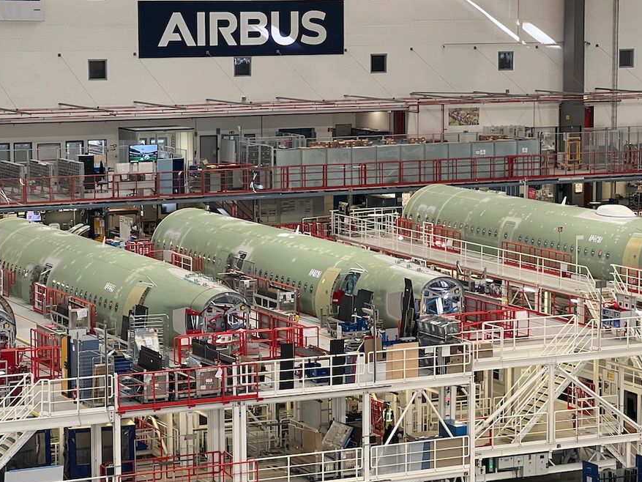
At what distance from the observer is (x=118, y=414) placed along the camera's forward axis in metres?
42.0

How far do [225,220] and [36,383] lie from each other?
2279 centimetres

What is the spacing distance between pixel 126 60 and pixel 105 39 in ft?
4.64

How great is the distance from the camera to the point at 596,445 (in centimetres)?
4901

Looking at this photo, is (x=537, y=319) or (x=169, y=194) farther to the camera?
(x=169, y=194)

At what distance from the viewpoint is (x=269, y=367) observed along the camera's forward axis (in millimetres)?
45665

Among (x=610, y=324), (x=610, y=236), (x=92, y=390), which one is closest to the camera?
(x=92, y=390)

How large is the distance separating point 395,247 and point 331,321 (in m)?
15.6

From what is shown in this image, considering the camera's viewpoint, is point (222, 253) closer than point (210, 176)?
Yes

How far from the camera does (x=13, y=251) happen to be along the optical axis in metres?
59.4

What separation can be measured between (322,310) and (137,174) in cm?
2333

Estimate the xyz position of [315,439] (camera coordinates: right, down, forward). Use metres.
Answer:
(-0.14, 5.41, 46.24)

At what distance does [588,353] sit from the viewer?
160ft

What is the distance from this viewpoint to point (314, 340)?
5152 centimetres

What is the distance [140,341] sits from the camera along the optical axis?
4559cm

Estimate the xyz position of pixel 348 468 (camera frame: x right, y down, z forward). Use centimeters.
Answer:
(73, 616, 4584)

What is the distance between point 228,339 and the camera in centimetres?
4735

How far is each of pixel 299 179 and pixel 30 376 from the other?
37306mm

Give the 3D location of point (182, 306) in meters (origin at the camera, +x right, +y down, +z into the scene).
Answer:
(-4.04, 1.92, 49.58)

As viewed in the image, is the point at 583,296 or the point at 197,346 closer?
the point at 197,346

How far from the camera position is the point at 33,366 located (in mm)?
43510

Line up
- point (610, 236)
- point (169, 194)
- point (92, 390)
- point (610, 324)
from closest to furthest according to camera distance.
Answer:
1. point (92, 390)
2. point (610, 324)
3. point (610, 236)
4. point (169, 194)

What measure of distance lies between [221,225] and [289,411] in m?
14.9
